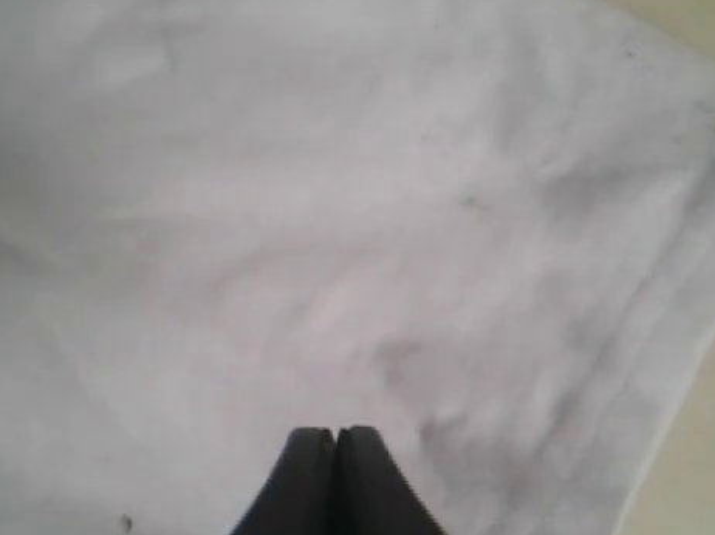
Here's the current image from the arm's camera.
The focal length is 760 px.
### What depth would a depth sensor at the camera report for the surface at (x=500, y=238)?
17.8 cm

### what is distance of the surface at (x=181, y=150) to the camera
17.0 cm

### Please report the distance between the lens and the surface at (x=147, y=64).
17.0 cm

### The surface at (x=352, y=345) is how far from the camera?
17.4 cm

